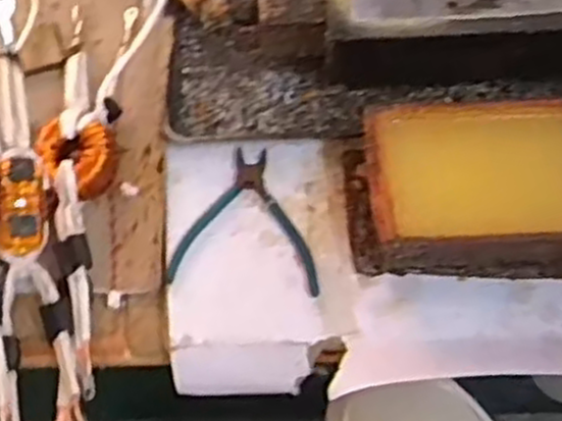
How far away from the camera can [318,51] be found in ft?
2.470

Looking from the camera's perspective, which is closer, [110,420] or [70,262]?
[70,262]

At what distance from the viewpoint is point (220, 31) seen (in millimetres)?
800

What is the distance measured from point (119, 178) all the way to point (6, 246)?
0.420 feet

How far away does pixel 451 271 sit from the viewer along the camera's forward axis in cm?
68.0

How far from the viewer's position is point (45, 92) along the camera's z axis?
2.696 ft

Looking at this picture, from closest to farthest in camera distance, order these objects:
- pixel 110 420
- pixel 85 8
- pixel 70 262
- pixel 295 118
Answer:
pixel 70 262, pixel 295 118, pixel 85 8, pixel 110 420

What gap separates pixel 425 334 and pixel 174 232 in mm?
231

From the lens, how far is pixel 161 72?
0.741 m

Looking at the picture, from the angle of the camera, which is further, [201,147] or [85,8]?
[85,8]

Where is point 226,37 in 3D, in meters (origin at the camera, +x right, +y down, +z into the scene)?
(-0.055, -0.174, 0.799)

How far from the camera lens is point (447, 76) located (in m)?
1.023

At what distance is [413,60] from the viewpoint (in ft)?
3.398

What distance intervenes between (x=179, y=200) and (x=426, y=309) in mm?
235

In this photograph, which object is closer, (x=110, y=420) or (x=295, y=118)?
(x=295, y=118)

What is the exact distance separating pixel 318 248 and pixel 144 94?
0.224 m

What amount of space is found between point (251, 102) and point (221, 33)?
0.303 ft

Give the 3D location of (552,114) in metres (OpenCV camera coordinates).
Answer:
(0.223, -0.079, 0.671)

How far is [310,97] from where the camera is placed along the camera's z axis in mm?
766

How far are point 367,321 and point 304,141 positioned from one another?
0.183m

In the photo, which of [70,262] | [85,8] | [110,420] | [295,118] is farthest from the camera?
[110,420]

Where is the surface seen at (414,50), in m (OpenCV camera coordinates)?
(0.168, -0.202, 1.022)

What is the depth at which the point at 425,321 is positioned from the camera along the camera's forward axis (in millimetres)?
658
